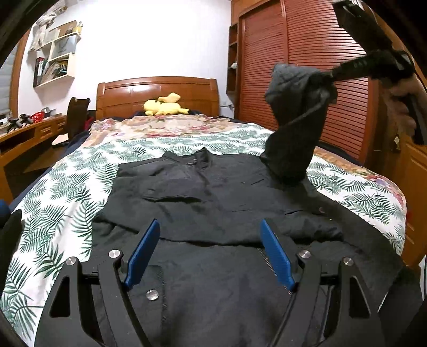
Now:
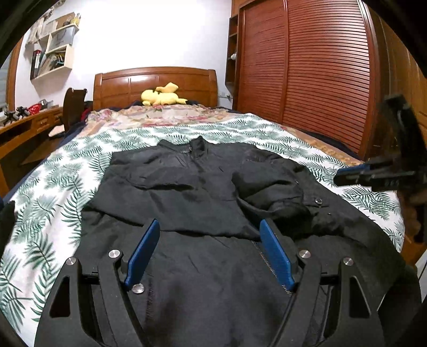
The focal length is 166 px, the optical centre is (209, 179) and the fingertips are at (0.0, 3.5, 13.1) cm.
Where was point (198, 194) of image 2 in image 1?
[205, 206]
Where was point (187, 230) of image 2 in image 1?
[196, 240]
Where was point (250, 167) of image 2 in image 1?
[253, 177]
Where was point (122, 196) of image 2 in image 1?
[131, 208]
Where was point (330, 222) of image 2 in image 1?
[331, 228]
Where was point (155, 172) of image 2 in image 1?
[162, 185]
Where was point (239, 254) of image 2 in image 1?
[246, 262]
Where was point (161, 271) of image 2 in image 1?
[172, 279]
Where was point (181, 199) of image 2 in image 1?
[190, 211]
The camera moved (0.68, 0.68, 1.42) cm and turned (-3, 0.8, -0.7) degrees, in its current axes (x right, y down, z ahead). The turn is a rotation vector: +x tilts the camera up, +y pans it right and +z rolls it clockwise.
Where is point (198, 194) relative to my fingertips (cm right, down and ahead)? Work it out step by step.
Same point in image 1: (205, 206)
Lens distortion: small
Without the rotation = (205, 206) rotated by (3, -0.8, 0.7) degrees = (202, 197)
Shift in x = 202 - 198 = 4 px, too small to triangulate
Depth: about 27.6 cm
Right of the camera = (x - centre x) * depth / focal length = (198 - 209) * 27.6 / 166 = -1.8 cm
Down from the camera = (y - centre y) * depth / focal length = (194 - 179) * 27.6 / 166 = 2.5 cm
From the fingertips = (right, down, depth) - fingertips = (-1.8, 2.5, 27.6) - (0.0, 3.5, 13.1) = (-1.8, -1.0, 14.5) cm
Would the fingertips close on that exact spot? no
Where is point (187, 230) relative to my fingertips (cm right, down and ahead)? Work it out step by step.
Same point in image 1: (196, 240)
Lens distortion: small
Without the rotation = (196, 240) rotated by (3, -0.8, 0.7) degrees = (193, 230)
Shift in x = 193 - 187 = 6 px, too small to triangulate
Depth: about 21.6 cm
Right of the camera: about -2.9 cm
Down from the camera: about 7.0 cm
From the fingertips = (right, down, depth) - fingertips = (-2.9, 7.0, 21.6) - (0.0, 3.5, 13.1) = (-2.9, 3.5, 8.5) cm
Would the fingertips close on that exact spot? no
